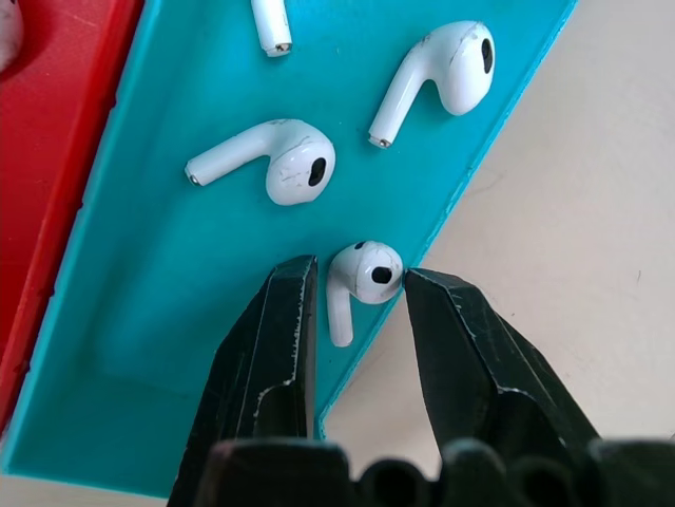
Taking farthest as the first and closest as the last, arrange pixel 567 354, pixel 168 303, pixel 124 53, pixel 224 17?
pixel 567 354 → pixel 168 303 → pixel 224 17 → pixel 124 53

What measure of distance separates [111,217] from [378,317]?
7.0cm

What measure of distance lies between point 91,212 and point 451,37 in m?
0.076

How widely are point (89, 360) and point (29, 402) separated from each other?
0.069 feet

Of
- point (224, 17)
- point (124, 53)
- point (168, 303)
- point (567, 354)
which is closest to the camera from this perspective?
point (124, 53)

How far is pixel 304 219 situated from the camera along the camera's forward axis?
0.340ft

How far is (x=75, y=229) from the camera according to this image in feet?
0.228

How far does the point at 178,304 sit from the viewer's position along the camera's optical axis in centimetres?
10.3

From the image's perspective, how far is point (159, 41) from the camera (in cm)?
6.5

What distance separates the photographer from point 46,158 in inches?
3.32

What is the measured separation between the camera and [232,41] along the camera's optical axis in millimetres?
84

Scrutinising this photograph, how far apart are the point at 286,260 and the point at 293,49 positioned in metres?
0.048

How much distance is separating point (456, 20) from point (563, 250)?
0.070 meters

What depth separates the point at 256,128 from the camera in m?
0.090

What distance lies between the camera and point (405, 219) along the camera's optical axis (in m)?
0.110

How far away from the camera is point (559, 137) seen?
10.5 cm

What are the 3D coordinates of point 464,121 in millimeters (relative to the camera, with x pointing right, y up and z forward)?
(32, 32, 102)

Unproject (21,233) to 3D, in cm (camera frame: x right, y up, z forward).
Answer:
(-7.0, 0.4, 9.1)

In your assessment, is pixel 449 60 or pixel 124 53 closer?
pixel 124 53

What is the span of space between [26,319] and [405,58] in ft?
0.299

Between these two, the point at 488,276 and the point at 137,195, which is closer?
the point at 137,195

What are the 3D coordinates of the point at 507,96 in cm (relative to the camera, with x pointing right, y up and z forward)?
(4.2, 3.8, 10.1)

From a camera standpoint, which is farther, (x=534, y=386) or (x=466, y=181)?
(x=466, y=181)
